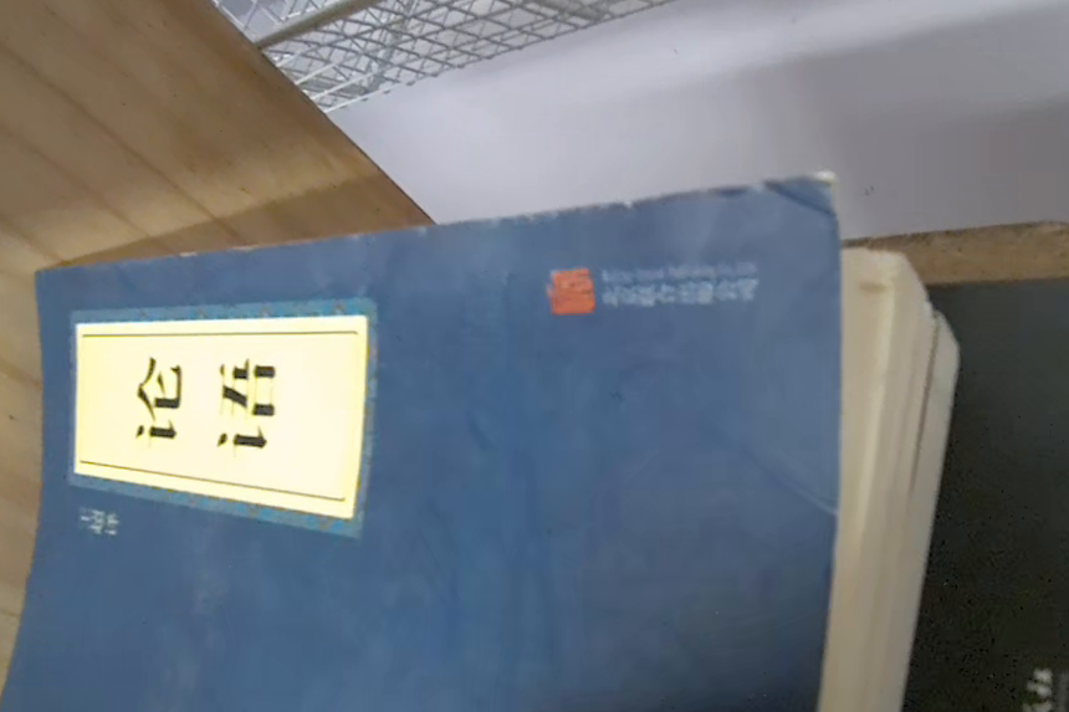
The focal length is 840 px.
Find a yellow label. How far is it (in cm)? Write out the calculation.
Location: (218, 405)
Edges: (221, 498), (222, 317)
Apparent span = sqrt((222 - 221)^2 + (498 - 317)^2) = 181 px
Real span ≈ 3.0 cm
Depth = focal length * real span / apparent span = 840 * 3.0 / 181 = 13.9 cm
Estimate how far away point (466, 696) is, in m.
0.10
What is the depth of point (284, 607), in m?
0.13
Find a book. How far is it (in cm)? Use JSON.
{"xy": [491, 498], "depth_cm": 10.8}
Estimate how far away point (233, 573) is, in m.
0.14
